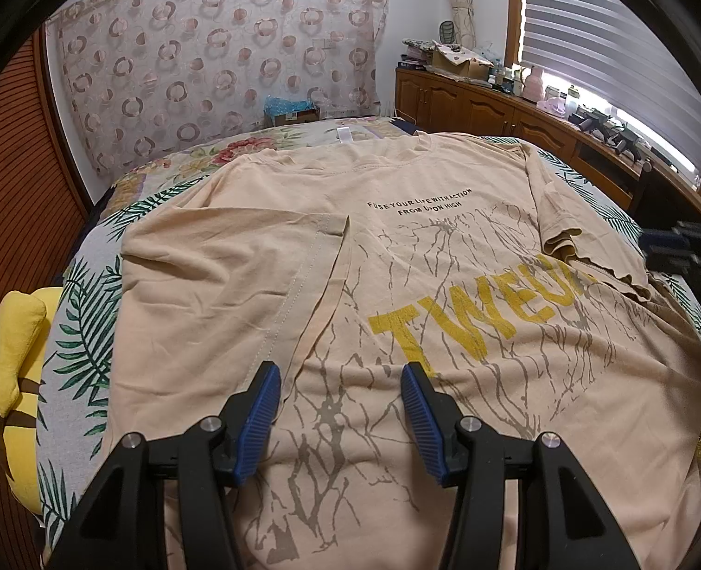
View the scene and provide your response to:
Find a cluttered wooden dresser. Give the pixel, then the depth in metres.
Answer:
(507, 112), 1.103 metres

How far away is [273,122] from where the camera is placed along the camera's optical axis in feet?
5.038

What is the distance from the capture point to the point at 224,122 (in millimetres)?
1538

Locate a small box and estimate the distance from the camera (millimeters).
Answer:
(292,110), 1546 millimeters

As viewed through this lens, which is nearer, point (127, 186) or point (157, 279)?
point (157, 279)

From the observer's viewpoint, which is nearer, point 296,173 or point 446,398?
point 446,398

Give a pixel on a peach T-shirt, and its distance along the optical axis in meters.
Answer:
(438, 265), 0.167 meters

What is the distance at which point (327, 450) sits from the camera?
9.4 centimetres

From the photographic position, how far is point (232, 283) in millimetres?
153

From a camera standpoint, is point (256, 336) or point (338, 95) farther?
point (338, 95)

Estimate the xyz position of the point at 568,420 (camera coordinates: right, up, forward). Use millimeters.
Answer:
(108, -65, 98)

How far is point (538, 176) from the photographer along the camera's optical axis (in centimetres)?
26.2

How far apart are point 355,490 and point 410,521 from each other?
25 mm

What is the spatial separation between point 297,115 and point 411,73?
900mm

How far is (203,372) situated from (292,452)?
57mm

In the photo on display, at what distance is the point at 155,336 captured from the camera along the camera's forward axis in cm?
12.8

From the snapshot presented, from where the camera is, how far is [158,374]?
0.371 ft

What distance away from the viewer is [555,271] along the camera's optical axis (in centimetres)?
16.8

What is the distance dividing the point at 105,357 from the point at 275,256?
0.428 feet

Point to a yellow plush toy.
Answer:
(16, 358)

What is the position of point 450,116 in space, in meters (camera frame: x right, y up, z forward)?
(0.629, 1.058, 1.487)
